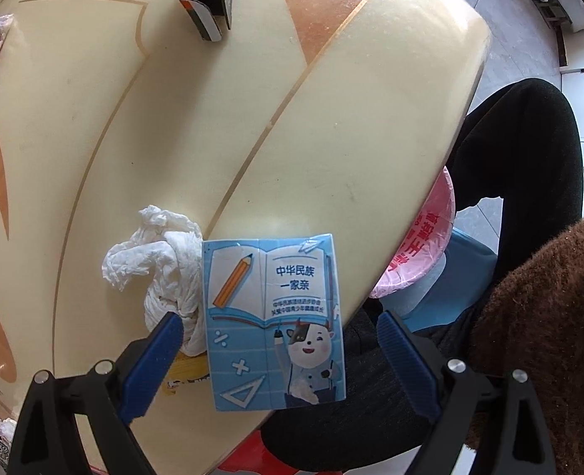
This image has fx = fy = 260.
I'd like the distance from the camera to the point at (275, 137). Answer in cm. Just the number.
14.5
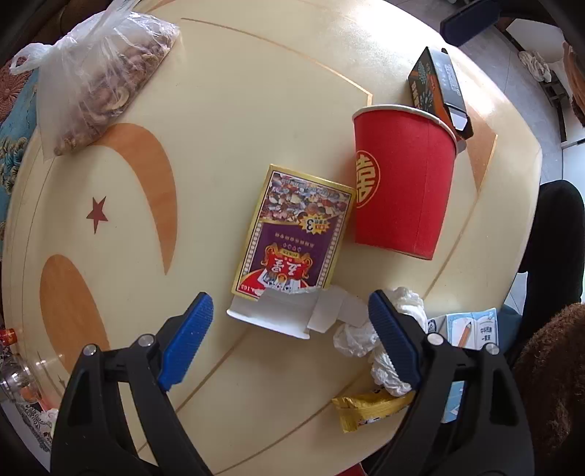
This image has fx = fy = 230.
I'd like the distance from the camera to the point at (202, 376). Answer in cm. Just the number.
15.9
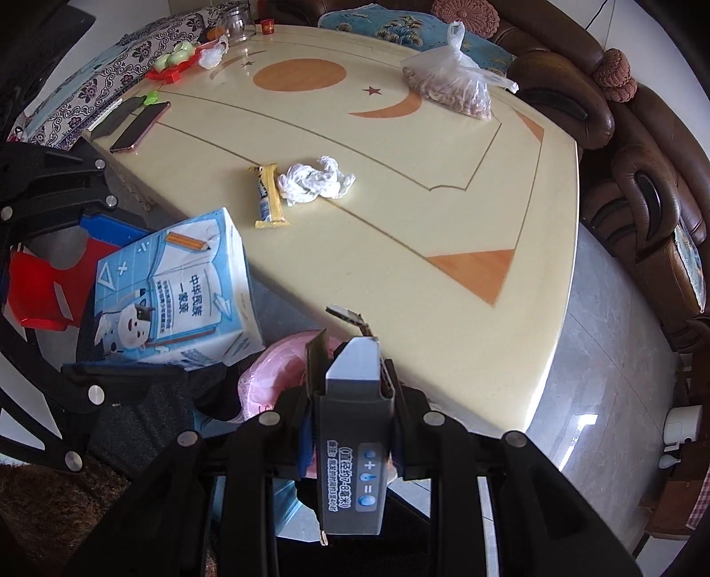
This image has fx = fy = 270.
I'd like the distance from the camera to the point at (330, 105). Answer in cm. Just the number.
38.7
